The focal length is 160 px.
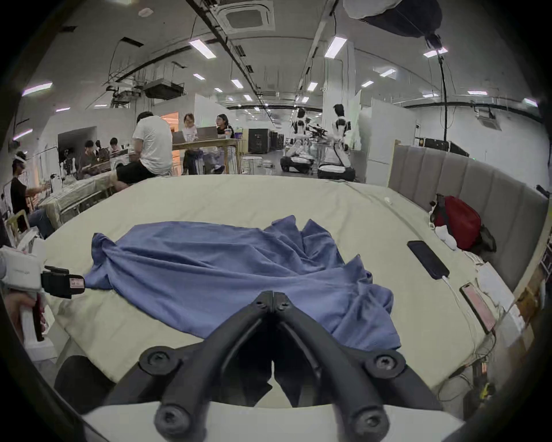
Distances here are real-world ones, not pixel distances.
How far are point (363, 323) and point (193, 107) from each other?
777.5 cm

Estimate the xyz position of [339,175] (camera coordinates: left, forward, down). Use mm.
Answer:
(-1148, 2740, -815)

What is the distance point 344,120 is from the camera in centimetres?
232.8

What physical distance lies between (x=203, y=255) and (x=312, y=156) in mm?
3893

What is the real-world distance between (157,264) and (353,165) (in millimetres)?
3882

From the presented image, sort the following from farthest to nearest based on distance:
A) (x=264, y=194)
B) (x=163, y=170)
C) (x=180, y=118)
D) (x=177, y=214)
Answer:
(x=180, y=118) > (x=163, y=170) > (x=264, y=194) > (x=177, y=214)

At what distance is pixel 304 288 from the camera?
244 millimetres

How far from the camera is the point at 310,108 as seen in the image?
6.590 metres

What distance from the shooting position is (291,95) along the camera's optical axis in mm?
6539

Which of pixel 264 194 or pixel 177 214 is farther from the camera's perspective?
pixel 264 194

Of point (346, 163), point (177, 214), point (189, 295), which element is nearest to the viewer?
point (189, 295)

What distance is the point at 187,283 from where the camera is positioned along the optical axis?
249 mm

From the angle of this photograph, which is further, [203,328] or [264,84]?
[264,84]

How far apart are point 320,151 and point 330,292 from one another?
3948mm

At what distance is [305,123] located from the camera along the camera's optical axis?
3.186m

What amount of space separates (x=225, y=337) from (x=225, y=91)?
934.5cm

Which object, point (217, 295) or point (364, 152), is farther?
point (364, 152)

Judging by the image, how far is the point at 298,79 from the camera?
5823mm

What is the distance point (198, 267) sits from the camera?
27.7 cm

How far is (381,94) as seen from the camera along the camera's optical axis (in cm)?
509.5

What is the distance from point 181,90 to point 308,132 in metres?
6.132

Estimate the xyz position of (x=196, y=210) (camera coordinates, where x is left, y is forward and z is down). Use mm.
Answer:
(283, 539, -38)

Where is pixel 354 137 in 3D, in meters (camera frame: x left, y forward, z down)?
(-1.696, 2.974, -1.806)
